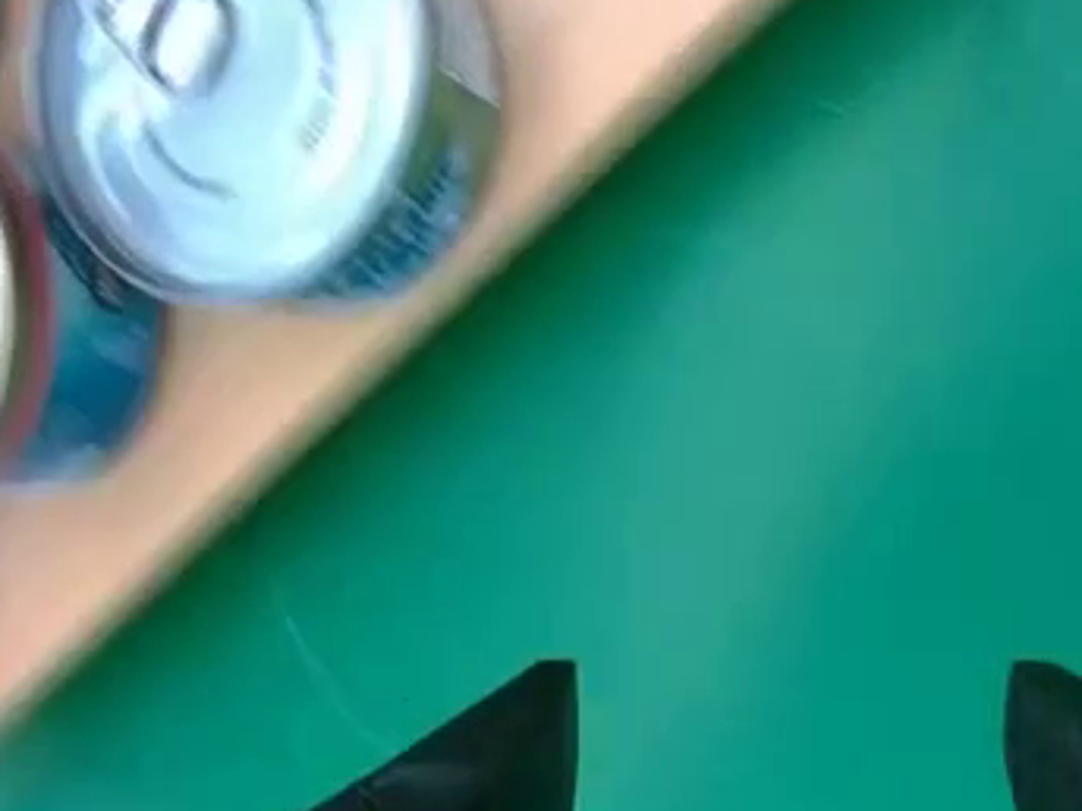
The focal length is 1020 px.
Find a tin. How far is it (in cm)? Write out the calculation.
Pixel: (259, 83)
Opposite edges: (36, 124), (498, 124)
Size in the image = 498 - 36 = 462 px
Actual size: about 9.0 cm
Depth = focal length * actual size / size in the image = 1020 * 9.0 / 462 = 19.9 cm
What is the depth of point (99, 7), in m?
0.190
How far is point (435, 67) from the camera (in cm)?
17.4
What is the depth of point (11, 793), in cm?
31.7
